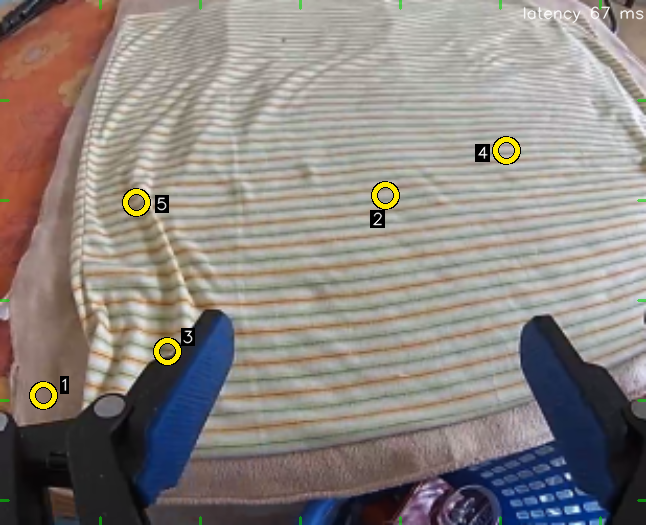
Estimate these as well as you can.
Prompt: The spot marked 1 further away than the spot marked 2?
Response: No.

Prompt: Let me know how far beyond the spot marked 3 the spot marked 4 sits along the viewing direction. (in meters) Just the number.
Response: 0.084

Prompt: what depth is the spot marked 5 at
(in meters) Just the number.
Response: 0.278

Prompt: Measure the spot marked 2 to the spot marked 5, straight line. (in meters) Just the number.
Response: 0.170

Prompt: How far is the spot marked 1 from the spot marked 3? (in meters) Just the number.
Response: 0.088

